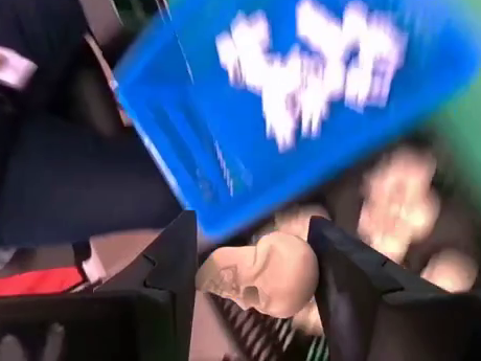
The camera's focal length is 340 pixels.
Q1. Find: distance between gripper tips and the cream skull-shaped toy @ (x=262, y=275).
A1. 2cm away.

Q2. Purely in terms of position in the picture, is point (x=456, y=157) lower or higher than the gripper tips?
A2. In the picture, point (x=456, y=157) appears higher than the gripper tips.

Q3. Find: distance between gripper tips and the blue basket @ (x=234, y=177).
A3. 12cm away.

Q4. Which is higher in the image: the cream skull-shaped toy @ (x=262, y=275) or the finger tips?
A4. The finger tips are higher in the image.

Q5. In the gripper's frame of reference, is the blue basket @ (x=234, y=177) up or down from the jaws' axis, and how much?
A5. The gripper should go 3cm down.

